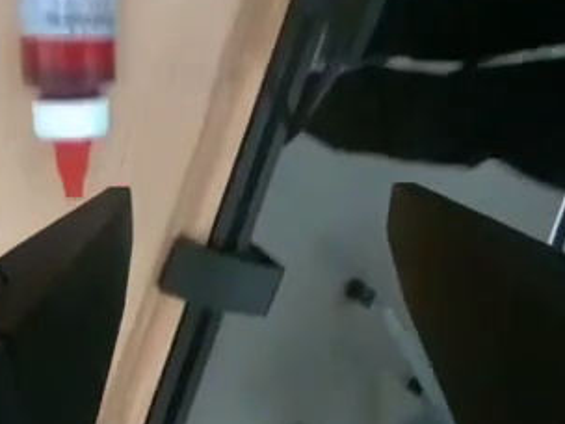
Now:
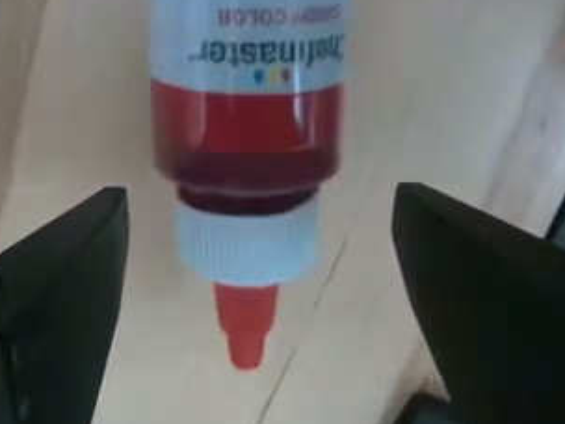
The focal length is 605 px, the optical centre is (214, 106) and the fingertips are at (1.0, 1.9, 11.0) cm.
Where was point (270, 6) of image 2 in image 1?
[77, 0]
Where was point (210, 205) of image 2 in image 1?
[51, 96]
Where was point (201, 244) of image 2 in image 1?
[46, 117]
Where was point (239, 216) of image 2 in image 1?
[66, 100]
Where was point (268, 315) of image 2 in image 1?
[84, 163]
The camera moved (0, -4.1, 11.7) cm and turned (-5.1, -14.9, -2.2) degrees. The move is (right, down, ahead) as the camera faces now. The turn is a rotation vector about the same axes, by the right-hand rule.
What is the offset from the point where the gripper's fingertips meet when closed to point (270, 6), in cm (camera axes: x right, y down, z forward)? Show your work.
In image 1: (77, 0)
Lens distortion: small
With the camera's turn undone = (77, 0) rotated by (5.1, 14.9, 2.2) degrees = (241, -56)
Disparity in y = -56 - 6 = -62 px
Pixels from centre = -56 - 106 = -162 px
Depth = (focal length * move down - pixels from centre * move ahead) / disparity = (605 * (-4.1) - (-162) * 11.7) / (-62) = (-2480.5 - (-1895.4)) / (-62) = -585.1 / (-62) = 9.4 cm
Right of the camera = (x - centre x) * depth / focal length = (270 - 214) * 9.4 / 605 = 0.9 cm
Down from the camera = (y - centre y) * depth / focal length = (6 - 106) * 9.4 / 605 = -1.6 cm
Offset = (right, down, depth) - fingertips = (0.9, -1.6, 9.4) - (1.0, 1.9, 11.0) = (-0.1, -3.5, -1.6) cm
Would closing now pinch that exact spot? no
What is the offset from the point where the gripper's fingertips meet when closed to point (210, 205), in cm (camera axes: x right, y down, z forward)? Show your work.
In image 1: (51, 96)
Lens distortion: small
With the camera's turn undone = (51, 96) rotated by (5.1, 14.9, 2.2) degrees = (213, 40)
Disparity in y = 40 - 205 = -165 px
Pixels from centre = 40 - 106 = -66 px
Depth = (focal length * move down - pixels from centre * move ahead) / disparity = (605 * (-4.1) - (-66) * 11.7) / (-165) = (-2480.5 - (-772.2)) / (-165) = -1708.3 / (-165) = 10.4 cm
Right of the camera = (x - centre x) * depth / focal length = (210 - 214) * 10.4 / 605 = -0.1 cm
Down from the camera = (y - centre y) * depth / focal length = (205 - 106) * 10.4 / 605 = 1.7 cm
Offset = (right, down, depth) - fingertips = (-0.1, 1.7, 10.4) - (1.0, 1.9, 11.0) = (-1.1, -0.2, -0.6) cm
Would closing now pinch that exact spot? yes
